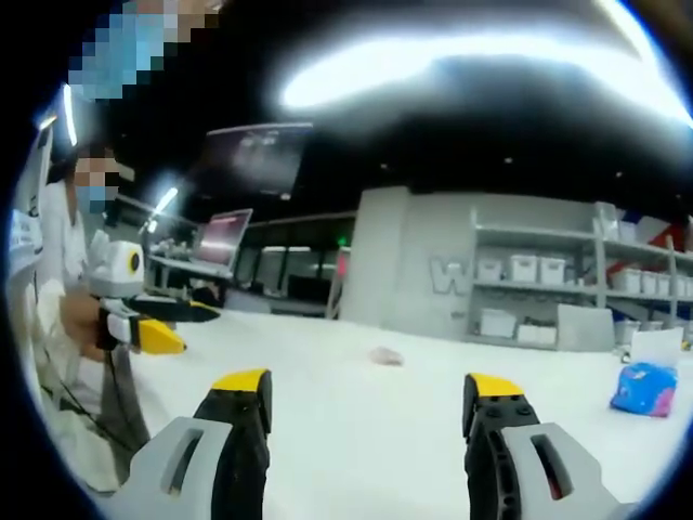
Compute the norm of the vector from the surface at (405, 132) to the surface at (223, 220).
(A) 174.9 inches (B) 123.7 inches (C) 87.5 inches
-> C
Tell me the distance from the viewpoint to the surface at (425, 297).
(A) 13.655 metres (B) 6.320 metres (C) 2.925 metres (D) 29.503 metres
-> C
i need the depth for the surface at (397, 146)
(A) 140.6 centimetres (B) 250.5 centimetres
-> B
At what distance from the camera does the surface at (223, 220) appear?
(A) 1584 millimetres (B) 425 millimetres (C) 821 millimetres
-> C
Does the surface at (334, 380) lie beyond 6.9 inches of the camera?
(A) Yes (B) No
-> A
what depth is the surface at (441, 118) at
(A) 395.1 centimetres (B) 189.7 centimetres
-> B
